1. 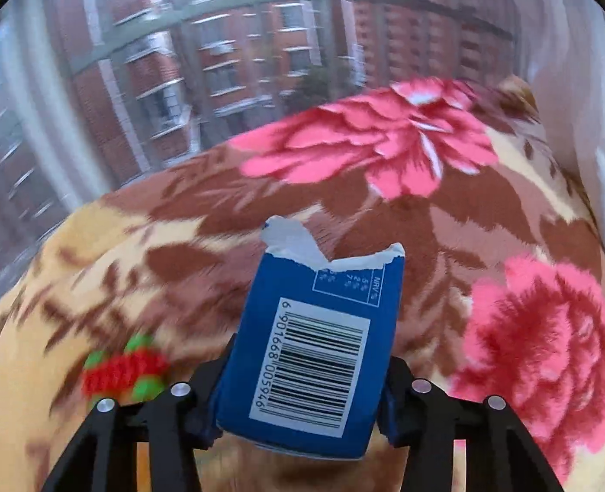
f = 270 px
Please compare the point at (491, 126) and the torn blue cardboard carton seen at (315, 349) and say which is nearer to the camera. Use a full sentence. Of the point at (491, 126) and the torn blue cardboard carton seen at (315, 349), the lower depth value goes to the torn blue cardboard carton seen at (315, 349).
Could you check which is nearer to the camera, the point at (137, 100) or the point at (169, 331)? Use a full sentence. Of the point at (137, 100) and the point at (169, 331), the shallower in depth is the point at (169, 331).
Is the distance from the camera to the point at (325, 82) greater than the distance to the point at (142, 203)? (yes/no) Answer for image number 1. Yes.
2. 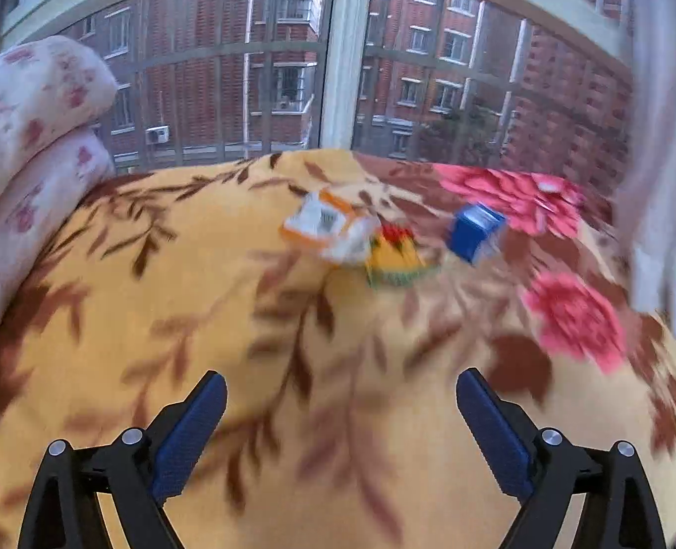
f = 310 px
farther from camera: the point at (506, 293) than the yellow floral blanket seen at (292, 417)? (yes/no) Yes.
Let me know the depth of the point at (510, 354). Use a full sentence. The distance from the camera to the point at (510, 354) comes out to 26.2 cm.
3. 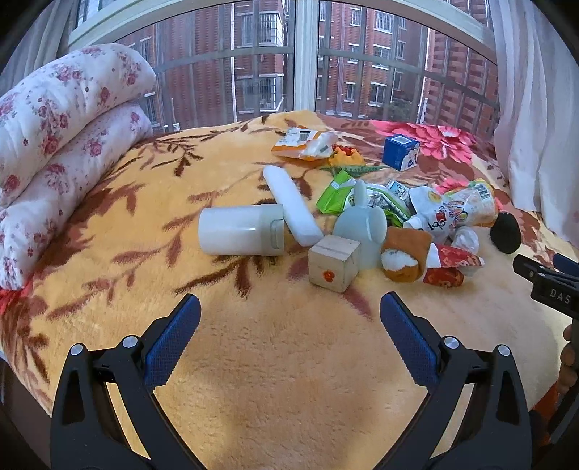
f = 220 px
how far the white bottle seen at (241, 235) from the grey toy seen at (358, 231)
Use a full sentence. Taking depth into account, the white bottle seen at (241, 235) and the grey toy seen at (358, 231) are 10.5 cm apart.
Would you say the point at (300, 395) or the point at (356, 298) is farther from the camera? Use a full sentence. Of the point at (300, 395) and the point at (356, 298), the more remote from the camera is the point at (356, 298).
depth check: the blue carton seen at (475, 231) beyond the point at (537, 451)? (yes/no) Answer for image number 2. Yes.
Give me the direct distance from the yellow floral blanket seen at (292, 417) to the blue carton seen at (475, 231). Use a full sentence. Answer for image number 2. distance from the yellow floral blanket seen at (292, 417) to the blue carton seen at (475, 231) is roughly 28.7 cm
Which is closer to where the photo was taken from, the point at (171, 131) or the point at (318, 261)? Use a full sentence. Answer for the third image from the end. Weighing the point at (171, 131) against the point at (318, 261) for camera distance, the nearer is the point at (318, 261).
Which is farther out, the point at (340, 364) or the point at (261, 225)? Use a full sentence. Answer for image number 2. Of the point at (340, 364) and the point at (261, 225), the one farther from the camera is the point at (261, 225).
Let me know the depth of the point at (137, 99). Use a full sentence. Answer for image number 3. From the lens, the point at (137, 99) is about 42.3 cm away.
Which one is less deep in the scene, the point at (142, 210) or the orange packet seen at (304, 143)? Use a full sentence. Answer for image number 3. Of the point at (142, 210) and the orange packet seen at (304, 143), the camera is closer to the point at (142, 210).
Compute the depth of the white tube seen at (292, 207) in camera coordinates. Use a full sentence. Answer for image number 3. The distance from the camera to the white tube seen at (292, 207) comes out to 23.5 cm.
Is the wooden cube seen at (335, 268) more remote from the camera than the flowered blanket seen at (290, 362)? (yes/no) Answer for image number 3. Yes.
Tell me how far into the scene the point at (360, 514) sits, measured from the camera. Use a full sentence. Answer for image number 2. The point at (360, 514) is at a depth of 14.6 cm.
